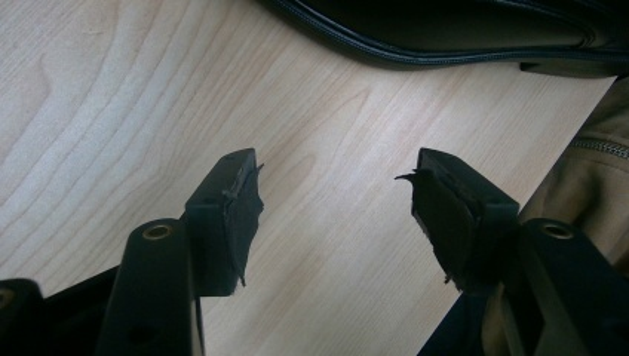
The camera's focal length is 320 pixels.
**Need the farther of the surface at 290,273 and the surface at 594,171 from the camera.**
The surface at 594,171

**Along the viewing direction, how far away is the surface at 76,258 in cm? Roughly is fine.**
16 centimeters

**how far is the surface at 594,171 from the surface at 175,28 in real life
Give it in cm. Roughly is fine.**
28 centimeters

